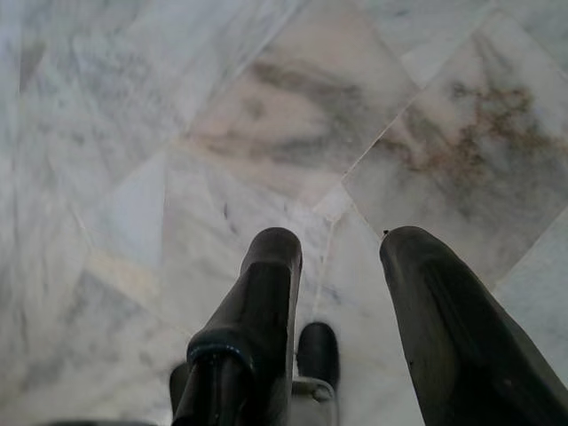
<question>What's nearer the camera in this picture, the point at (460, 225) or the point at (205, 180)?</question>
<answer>the point at (460, 225)</answer>
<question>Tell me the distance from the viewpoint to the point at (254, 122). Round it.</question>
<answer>73 cm</answer>
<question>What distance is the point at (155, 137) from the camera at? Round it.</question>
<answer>78 cm</answer>
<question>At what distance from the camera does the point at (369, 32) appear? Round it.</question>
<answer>71 cm</answer>
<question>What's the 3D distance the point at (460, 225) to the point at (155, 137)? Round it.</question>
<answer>64 cm</answer>
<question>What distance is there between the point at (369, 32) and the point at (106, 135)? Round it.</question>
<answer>61 cm</answer>
